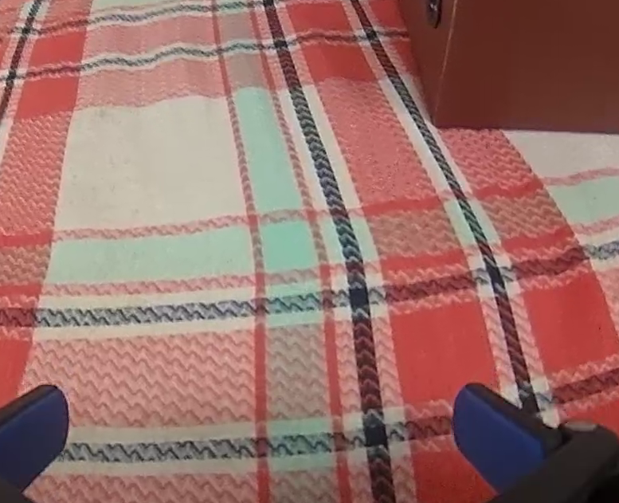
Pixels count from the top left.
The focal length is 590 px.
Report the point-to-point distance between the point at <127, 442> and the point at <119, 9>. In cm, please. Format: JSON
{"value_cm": 27.2}

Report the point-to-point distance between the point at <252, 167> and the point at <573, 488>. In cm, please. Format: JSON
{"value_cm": 19.0}

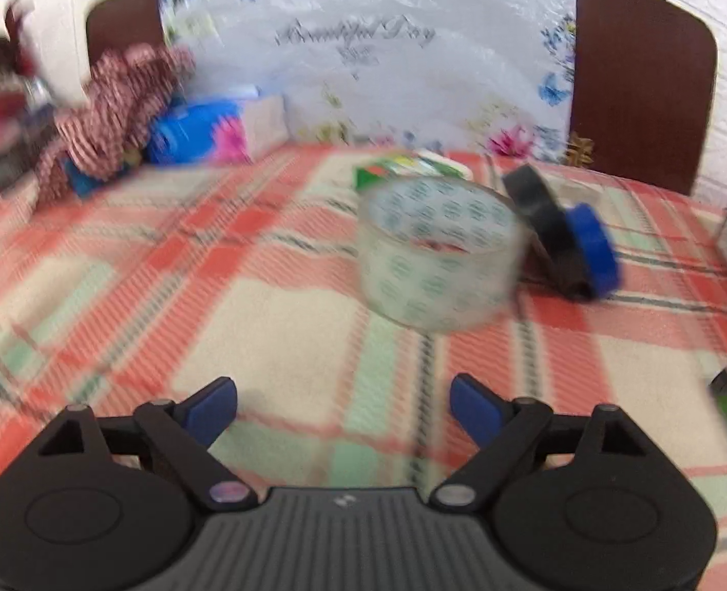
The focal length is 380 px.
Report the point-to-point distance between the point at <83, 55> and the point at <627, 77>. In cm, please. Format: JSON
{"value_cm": 73.6}

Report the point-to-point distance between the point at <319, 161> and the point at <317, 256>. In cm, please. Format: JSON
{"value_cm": 15.8}

